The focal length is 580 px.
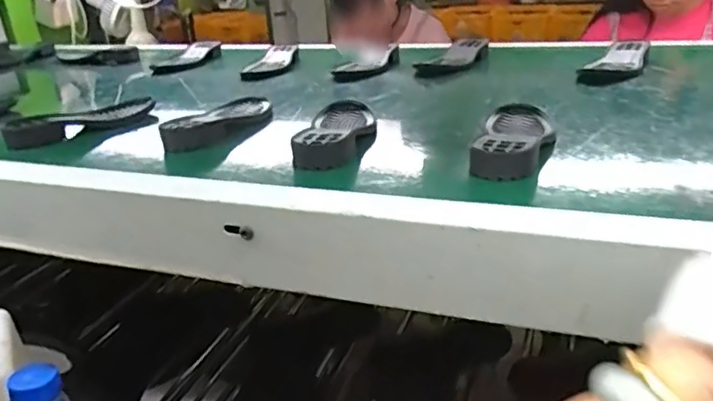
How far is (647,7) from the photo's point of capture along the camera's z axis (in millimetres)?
1349

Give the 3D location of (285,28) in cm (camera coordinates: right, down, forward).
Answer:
(-27.3, -66.1, 223.3)

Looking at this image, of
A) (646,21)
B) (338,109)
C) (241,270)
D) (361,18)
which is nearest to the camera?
(241,270)

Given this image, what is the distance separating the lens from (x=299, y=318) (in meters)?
0.904

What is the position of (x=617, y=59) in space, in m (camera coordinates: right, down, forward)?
(0.398, -0.215, 0.887)

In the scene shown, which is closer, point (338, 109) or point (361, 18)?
point (338, 109)

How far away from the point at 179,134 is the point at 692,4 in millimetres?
1234

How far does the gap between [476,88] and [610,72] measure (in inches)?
8.01

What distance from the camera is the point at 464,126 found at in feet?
2.221

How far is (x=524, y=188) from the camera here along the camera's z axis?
1.669 feet

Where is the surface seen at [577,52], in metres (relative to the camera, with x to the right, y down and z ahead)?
(0.360, -0.242, 0.948)

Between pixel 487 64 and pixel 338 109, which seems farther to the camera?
pixel 487 64

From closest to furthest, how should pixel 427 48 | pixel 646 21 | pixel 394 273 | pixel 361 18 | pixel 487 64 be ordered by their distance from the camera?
pixel 394 273 < pixel 487 64 < pixel 427 48 < pixel 646 21 < pixel 361 18

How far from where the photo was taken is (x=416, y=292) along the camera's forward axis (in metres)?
0.447

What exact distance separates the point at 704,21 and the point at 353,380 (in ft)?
3.757

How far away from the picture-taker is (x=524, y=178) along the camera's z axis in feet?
1.679

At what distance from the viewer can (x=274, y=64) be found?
108.2 centimetres

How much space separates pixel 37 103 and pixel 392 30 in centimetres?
104.2

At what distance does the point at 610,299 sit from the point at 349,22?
1463 mm

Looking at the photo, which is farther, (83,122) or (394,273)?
(83,122)

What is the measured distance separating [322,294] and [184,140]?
0.286m

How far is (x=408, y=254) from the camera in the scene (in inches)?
17.34

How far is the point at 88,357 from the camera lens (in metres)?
0.847
